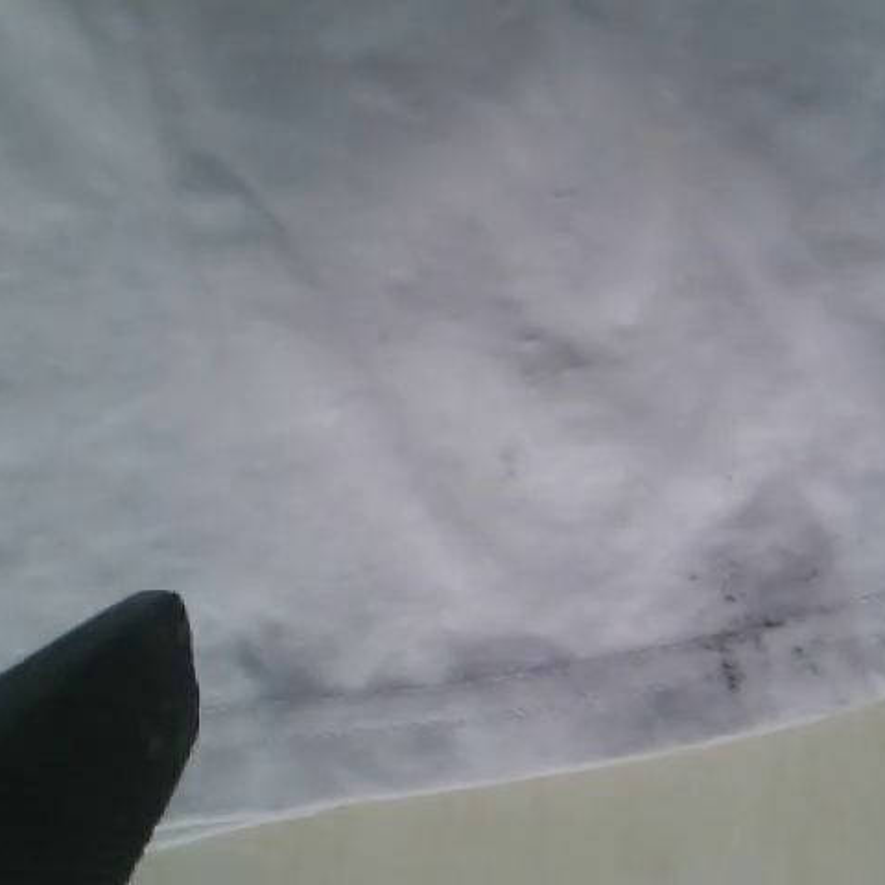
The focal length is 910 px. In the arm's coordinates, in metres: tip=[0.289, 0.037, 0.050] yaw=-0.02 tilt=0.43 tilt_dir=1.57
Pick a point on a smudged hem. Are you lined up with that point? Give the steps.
Smudged hem: at (517, 708)
Spot straight below the gripper: (546, 585)
Error right in the image ≈ -0.005 m
Error up in the image ≈ -0.025 m
Image right, in the arm's axes = (cos(yaw), sin(yaw)) = (cos(-0.02), sin(-0.02)) = (1.000, -0.020)
Image up, in the arm's axes = (-sin(yaw), cos(yaw)) = (0.020, 1.000)
Move = error right × image right + error up × image up = -0.005 × (1.000, -0.020) + (-0.025) × (0.020, 1.000) = (-0.005, -0.025) m
Target = tip + move = (0.289, 0.037) + (-0.005, -0.025) = (0.284, 0.012) m
Length of the move = √((-0.005)² + (-0.025)²) = 0.025 m
Lined up (within 0.02 m)? 0.025 ≥ 0.02, so no
